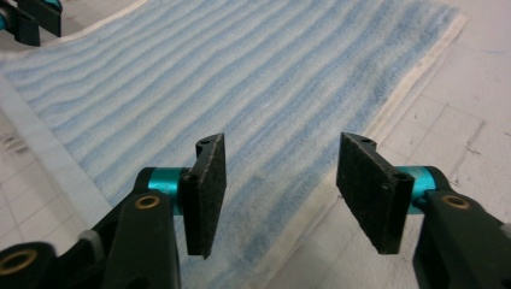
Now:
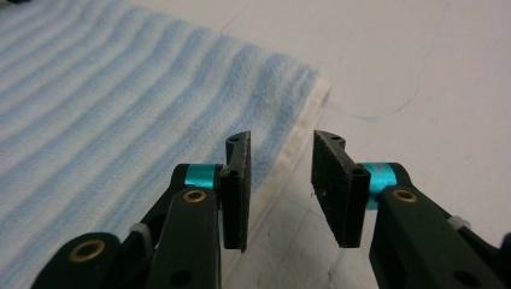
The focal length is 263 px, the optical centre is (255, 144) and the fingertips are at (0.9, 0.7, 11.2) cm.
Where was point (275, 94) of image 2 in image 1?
[405, 42]
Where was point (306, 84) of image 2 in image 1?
[438, 29]
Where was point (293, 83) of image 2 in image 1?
[428, 27]
